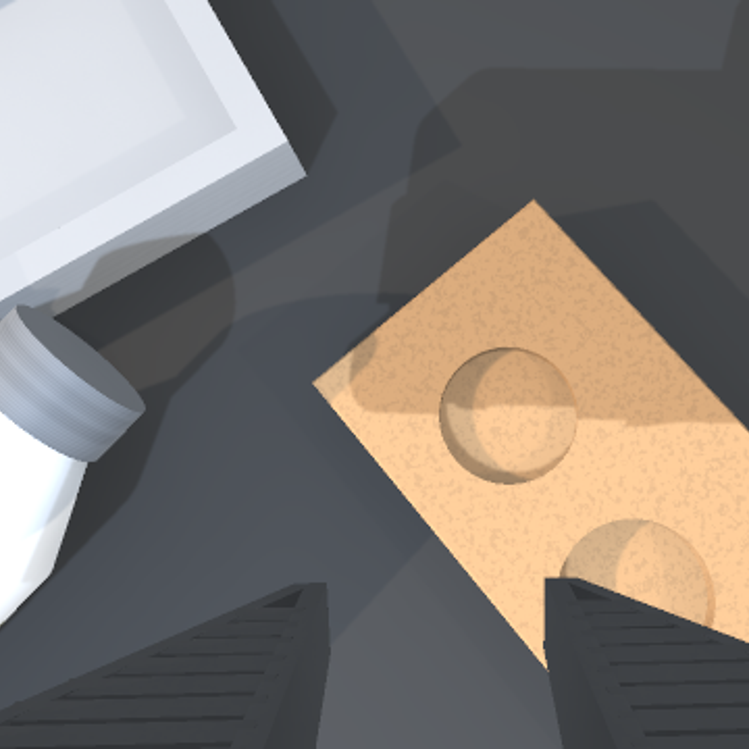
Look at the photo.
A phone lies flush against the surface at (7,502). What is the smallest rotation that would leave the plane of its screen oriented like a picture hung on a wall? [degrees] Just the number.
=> 33
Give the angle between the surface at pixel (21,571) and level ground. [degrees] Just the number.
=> 82
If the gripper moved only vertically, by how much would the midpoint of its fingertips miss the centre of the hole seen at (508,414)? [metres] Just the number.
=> 0.035
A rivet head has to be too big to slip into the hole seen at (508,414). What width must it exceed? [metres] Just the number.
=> 0.027
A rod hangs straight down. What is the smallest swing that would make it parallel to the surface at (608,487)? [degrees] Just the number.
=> 90
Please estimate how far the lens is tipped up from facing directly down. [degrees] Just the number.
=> 13
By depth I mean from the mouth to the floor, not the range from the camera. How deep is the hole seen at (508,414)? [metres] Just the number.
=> 0.003
